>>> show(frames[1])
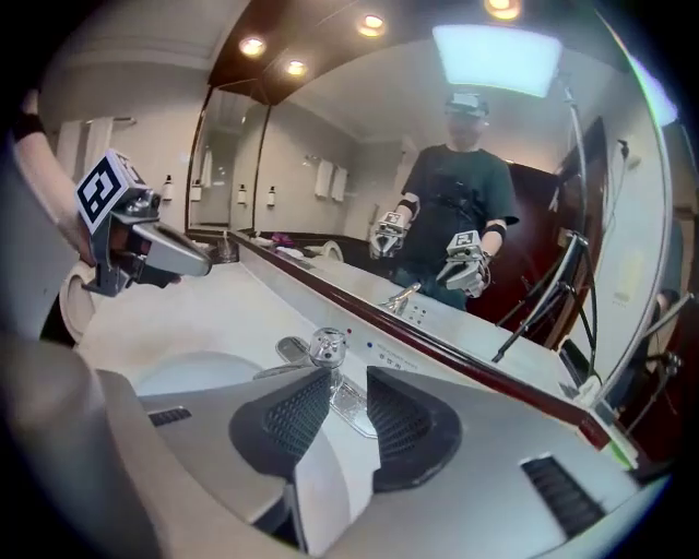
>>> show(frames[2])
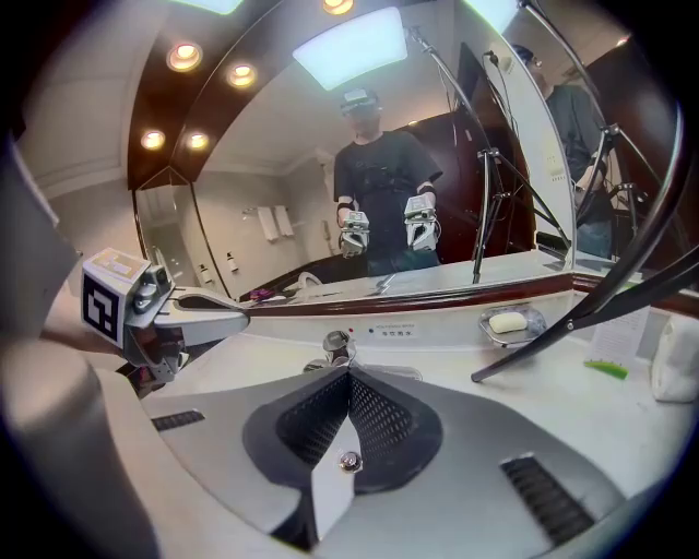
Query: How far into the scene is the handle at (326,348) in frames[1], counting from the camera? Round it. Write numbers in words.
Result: twenty-two centimetres
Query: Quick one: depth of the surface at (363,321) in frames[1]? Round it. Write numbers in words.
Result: thirty-one centimetres
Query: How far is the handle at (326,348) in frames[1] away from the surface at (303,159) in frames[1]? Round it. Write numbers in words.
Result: one hundred seventy-two centimetres
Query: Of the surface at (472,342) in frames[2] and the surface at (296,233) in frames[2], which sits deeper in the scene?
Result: the surface at (296,233) in frames[2]
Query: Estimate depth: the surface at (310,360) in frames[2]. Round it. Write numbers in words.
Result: forty centimetres
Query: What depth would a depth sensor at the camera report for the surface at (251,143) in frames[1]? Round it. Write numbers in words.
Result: ninety-six centimetres
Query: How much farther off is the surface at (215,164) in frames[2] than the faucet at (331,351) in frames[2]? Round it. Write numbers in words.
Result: eighty-seven centimetres
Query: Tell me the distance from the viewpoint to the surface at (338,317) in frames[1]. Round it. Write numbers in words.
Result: thirty-five centimetres
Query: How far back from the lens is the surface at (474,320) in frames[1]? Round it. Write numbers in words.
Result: sixty centimetres
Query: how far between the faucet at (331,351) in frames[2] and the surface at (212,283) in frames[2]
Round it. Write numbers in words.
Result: one hundred forty-one centimetres
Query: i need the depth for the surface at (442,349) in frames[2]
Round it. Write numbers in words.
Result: thirty centimetres
